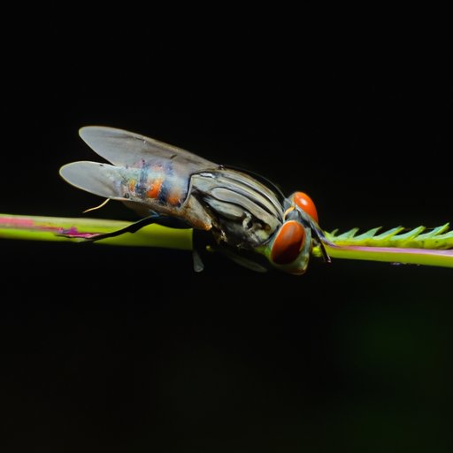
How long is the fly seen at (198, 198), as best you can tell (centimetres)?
approximately 1.2 cm
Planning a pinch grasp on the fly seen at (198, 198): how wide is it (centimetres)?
approximately 0.4 cm
